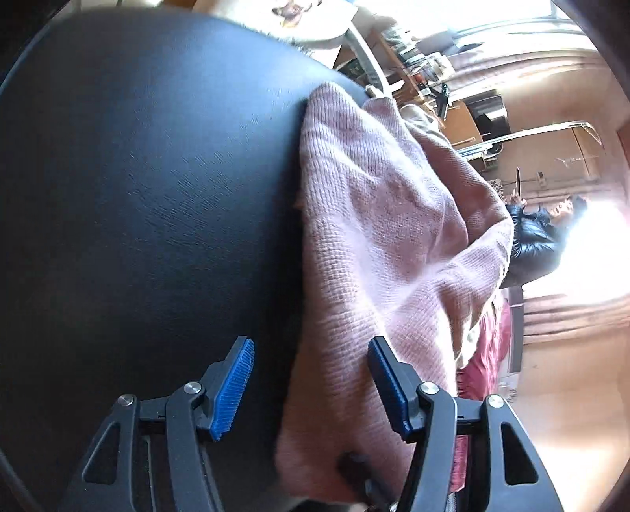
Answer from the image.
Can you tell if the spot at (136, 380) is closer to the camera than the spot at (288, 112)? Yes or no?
Yes.
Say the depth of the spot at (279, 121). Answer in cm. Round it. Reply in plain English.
Approximately 20 cm.
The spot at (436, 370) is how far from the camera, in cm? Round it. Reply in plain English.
Depth: 12 cm.
